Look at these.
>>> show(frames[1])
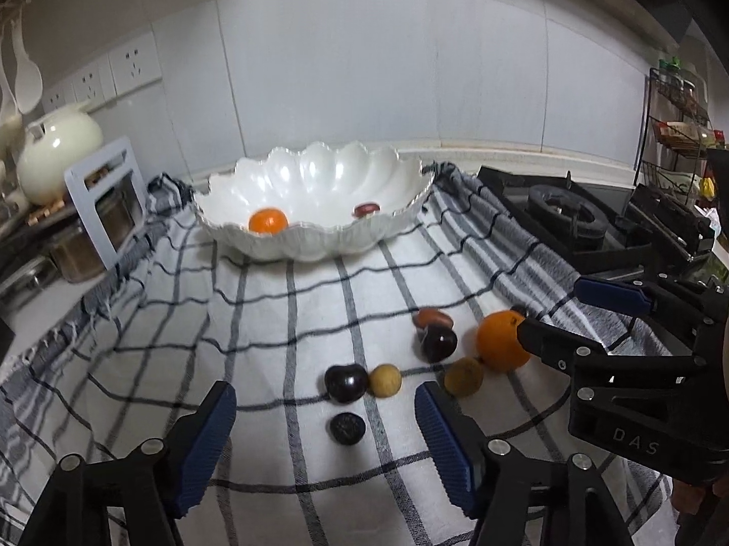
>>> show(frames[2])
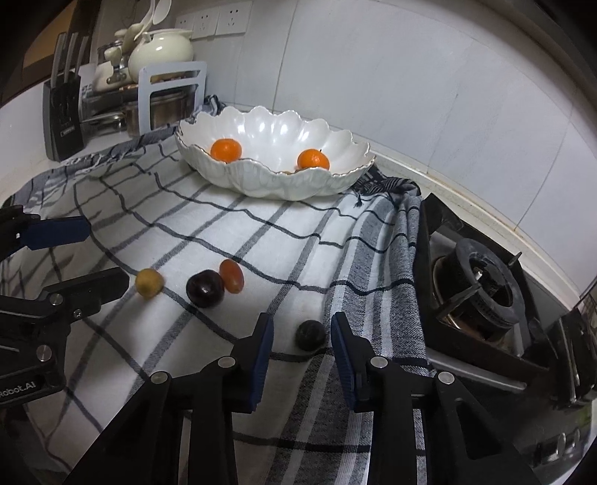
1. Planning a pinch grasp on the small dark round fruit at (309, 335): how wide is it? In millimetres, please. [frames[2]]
Close to 22 mm.
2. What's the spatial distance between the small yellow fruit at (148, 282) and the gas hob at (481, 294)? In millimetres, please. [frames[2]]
Roughly 281 mm in a straight line.
